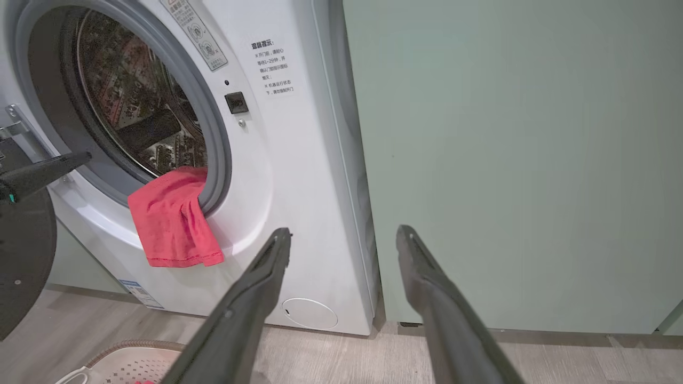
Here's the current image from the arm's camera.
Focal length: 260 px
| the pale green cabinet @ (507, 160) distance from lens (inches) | 10.1 |
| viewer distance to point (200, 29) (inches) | 9.9 |
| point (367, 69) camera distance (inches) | 9.2 |
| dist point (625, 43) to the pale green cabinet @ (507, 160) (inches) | 4.8 |
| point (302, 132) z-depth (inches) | 10.8 |
